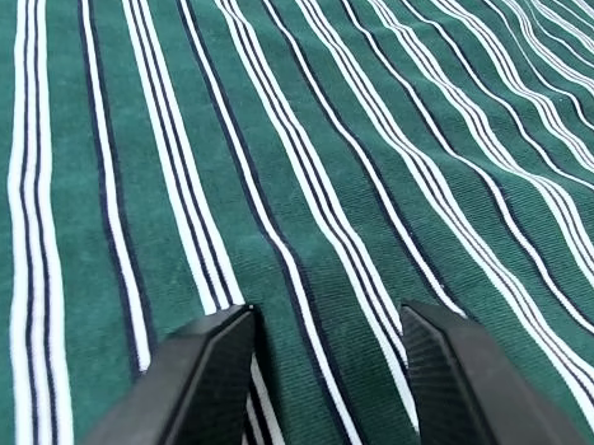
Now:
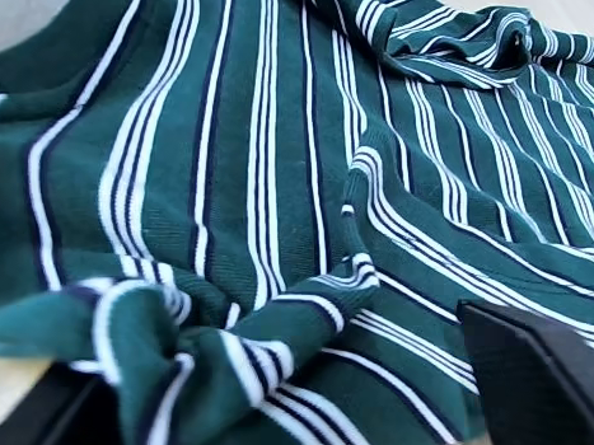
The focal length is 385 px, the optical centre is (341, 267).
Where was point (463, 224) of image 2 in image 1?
moved
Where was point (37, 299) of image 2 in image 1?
out of view
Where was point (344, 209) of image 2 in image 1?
moved
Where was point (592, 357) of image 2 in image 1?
on the gripper
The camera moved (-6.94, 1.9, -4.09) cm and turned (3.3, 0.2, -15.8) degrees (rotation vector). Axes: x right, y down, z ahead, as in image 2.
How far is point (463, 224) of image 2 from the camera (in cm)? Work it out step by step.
Match in image 1: it moved, so can't triangulate
Depth by eye ≈ 15.2 cm
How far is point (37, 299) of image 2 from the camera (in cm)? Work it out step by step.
Match in image 1: out of view, so can't triangulate
Depth by eye ≈ 7.5 cm
